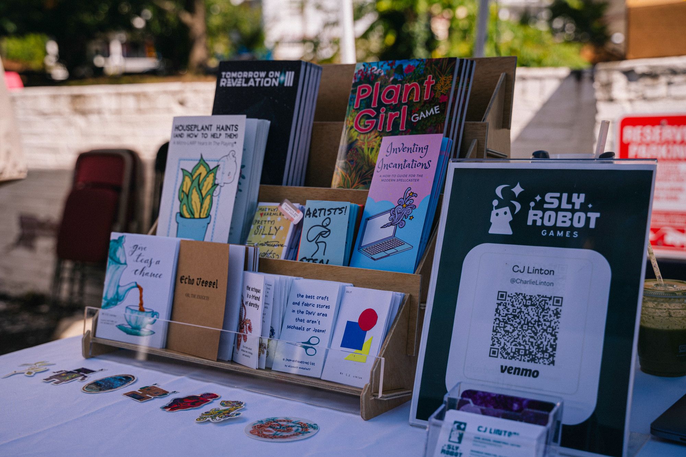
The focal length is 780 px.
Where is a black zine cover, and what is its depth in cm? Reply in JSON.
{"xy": [264, 103], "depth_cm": 126.9}
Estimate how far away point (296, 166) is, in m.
1.272
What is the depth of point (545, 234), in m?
0.938
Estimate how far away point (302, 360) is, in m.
1.034
